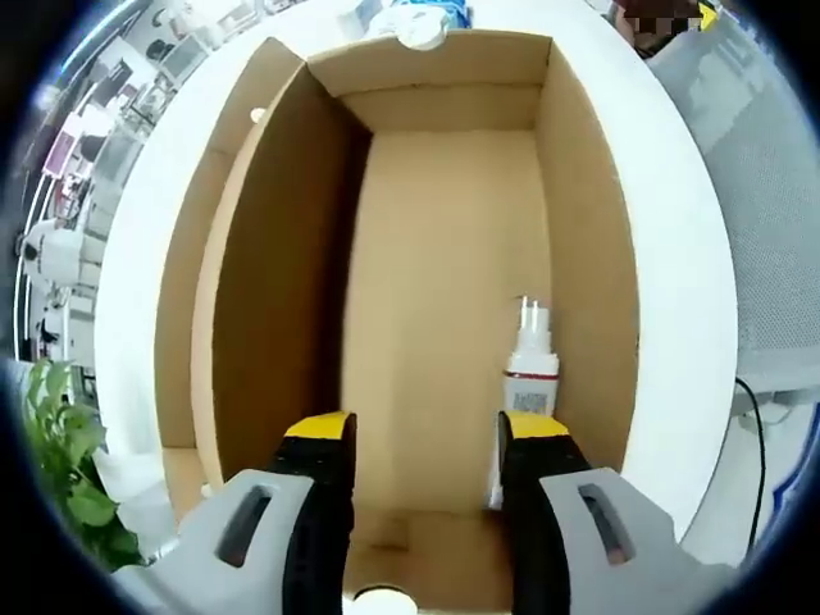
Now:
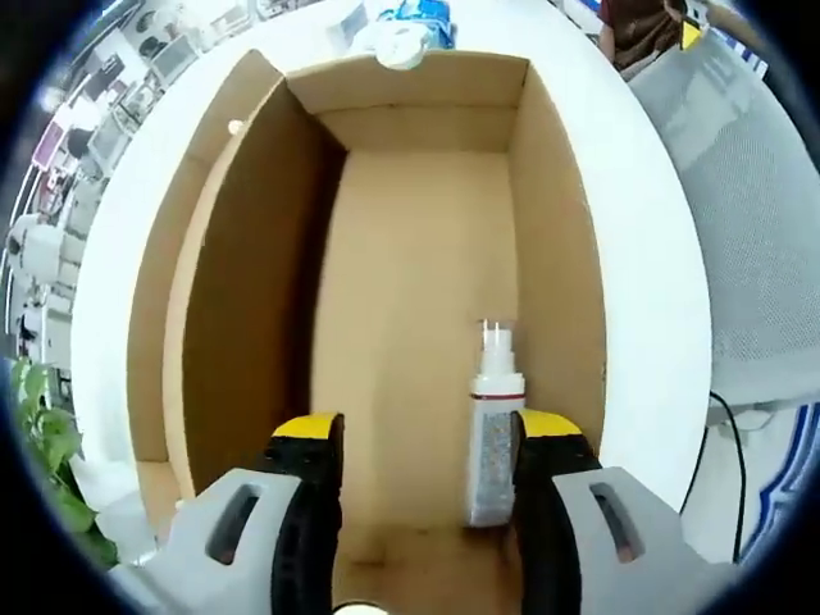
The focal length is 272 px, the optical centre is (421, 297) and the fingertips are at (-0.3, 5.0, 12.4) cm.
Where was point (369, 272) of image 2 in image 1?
[399, 256]
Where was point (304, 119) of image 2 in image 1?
[327, 103]
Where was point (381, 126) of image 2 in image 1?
[405, 107]
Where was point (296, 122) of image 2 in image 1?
[319, 106]
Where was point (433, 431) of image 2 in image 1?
[460, 416]
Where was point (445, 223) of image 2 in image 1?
[474, 203]
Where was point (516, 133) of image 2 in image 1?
[543, 111]
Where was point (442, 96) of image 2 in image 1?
[466, 75]
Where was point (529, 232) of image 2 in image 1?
[560, 210]
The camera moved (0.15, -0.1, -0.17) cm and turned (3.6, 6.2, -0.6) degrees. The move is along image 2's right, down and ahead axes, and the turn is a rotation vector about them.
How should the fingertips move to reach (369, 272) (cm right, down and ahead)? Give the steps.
Match in image 1: (399, 256)
Lens distortion: small
With the camera's turn undone = (399, 256) rotated by (-3.6, -6.2, 0.6) degrees = (370, 272)
Shift in x = 370 - 369 = 1 px, too small to triangulate
Estimated depth ≈ 17.1 cm
Right of the camera = (x - centre x) × depth / focal length = (369 - 421) × 17.1 / 272 = -3.3 cm
Down from the camera = (y - centre y) × depth / focal length = (272 - 297) × 17.1 / 272 = -1.6 cm
Offset = (right, down, depth) - fingertips = (-3.3, -1.6, 17.1) - (-0.3, 5.0, 12.4) = (-3.0, -6.6, 4.7) cm
Between the fingers? no
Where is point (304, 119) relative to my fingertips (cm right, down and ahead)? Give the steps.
Match in image 1: (327, 103)
Lens distortion: too large to triangulate
Estimated depth ≈ 14.4 cm
Right of the camera ≈ -8.0 cm
Down from the camera ≈ -12.1 cm
Offset = (right, down, depth) - fingertips = (-8.0, -12.1, 14.4) - (-0.3, 5.0, 12.4) = (-7.7, -17.1, 2.0) cm
Between the fingers? no
